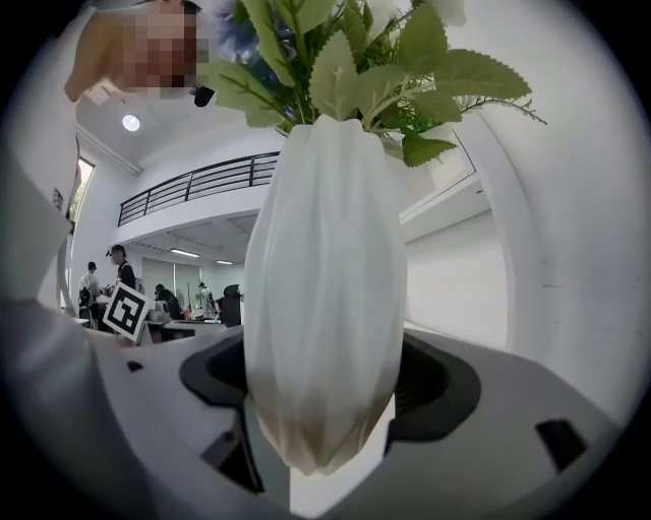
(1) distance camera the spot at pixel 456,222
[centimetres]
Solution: 44.2
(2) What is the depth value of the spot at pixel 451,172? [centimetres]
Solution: 40.6
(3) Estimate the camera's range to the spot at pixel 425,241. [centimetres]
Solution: 62.1
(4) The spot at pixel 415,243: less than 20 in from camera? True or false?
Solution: False
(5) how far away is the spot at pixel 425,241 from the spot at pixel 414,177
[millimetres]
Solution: 299
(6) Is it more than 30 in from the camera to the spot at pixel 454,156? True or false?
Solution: False
